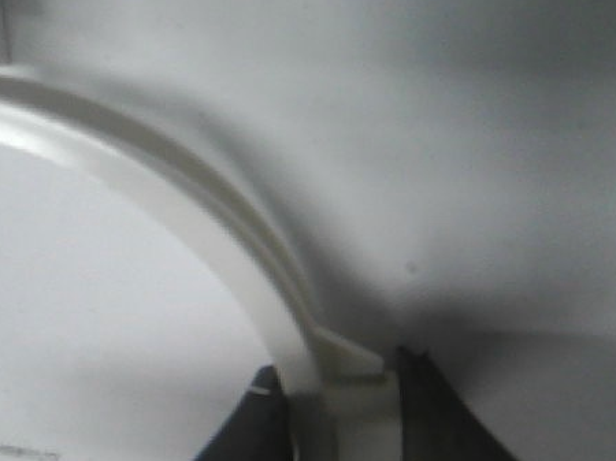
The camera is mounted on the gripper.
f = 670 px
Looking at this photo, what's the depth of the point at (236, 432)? It's about 3.5 inches away.
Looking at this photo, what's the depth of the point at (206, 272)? It's about 4.9 inches away.
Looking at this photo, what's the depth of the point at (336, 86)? It's about 4.4 inches away.
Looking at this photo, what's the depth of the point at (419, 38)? It's about 4.2 inches away.
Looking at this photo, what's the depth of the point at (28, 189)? It's about 5.0 inches away.
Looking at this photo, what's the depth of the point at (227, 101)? It's about 4.6 inches away.
